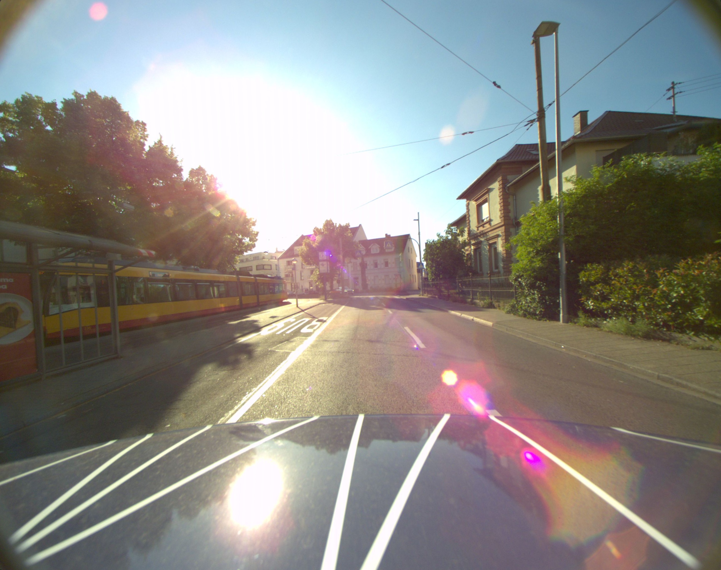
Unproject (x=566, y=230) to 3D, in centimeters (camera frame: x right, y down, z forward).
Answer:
(615, -172, 761)

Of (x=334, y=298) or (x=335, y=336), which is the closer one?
(x=335, y=336)

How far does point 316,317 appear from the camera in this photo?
44.4 ft

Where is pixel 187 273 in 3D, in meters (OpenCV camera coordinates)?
(-10.68, -0.90, 15.49)

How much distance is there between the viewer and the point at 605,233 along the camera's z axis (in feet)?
24.5

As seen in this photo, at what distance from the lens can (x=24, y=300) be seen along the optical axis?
14.1 feet

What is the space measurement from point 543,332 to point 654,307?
8.04ft

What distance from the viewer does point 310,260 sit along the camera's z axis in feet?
136

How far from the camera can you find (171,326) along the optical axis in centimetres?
1280

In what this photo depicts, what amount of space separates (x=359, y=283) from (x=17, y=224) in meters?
49.8

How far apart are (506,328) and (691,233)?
5.30 meters

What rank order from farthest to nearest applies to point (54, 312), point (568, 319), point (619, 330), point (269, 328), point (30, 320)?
1. point (269, 328)
2. point (568, 319)
3. point (619, 330)
4. point (54, 312)
5. point (30, 320)

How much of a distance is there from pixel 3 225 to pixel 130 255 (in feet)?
43.5

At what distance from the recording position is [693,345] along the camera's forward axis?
4711mm

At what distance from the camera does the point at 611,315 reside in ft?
20.5

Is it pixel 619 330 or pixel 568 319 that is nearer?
pixel 619 330

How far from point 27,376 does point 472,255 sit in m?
23.0

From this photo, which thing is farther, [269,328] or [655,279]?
[269,328]

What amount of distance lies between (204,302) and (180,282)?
2944mm

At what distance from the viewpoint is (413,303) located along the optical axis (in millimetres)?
20697

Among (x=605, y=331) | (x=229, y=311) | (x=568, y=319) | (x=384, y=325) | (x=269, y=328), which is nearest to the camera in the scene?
(x=605, y=331)

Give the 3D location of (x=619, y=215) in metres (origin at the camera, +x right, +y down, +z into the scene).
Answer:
(7.64, -2.15, 7.51)

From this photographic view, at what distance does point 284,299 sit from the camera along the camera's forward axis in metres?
33.3
